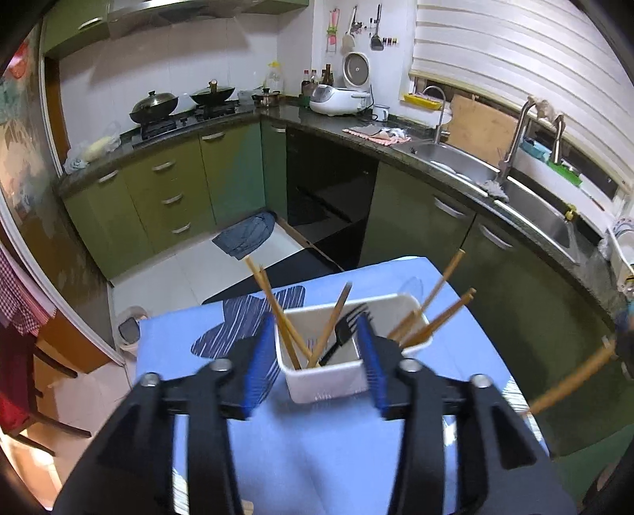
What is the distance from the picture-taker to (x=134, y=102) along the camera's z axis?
105.7 centimetres

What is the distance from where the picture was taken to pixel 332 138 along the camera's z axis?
94.2 cm

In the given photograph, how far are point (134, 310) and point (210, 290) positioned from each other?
1.562 ft

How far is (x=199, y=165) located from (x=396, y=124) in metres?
1.15

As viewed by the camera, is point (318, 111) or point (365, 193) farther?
point (318, 111)

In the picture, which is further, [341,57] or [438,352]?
[341,57]

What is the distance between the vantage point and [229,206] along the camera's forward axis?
1.57 meters

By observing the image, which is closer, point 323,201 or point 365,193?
point 365,193

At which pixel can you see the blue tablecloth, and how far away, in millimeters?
(317, 456), 241 millimeters

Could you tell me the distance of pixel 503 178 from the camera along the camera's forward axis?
77.3cm

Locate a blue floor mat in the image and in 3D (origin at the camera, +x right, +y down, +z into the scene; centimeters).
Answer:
(248, 234), at (-47.5, -17.8, 168.0)

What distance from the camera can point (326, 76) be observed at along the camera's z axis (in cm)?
131.5

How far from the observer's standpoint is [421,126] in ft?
3.51

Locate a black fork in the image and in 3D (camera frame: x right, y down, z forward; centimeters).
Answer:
(345, 329), at (3.0, 7.1, 23.8)

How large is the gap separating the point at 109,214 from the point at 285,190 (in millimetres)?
1101

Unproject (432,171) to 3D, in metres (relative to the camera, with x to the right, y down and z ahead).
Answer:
(0.385, -0.289, 0.702)

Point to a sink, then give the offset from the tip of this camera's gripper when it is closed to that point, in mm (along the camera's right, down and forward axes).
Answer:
(468,166), offset (622, -411, 668)

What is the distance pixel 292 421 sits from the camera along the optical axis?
27.7 cm

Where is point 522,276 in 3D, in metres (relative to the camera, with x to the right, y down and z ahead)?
(0.640, 0.052, 0.549)

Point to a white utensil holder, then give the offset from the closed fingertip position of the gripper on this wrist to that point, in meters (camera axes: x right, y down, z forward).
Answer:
[329,380], offset (0.014, 0.080, 0.080)

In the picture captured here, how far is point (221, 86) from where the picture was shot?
118.3 centimetres

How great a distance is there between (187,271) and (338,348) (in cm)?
144.6
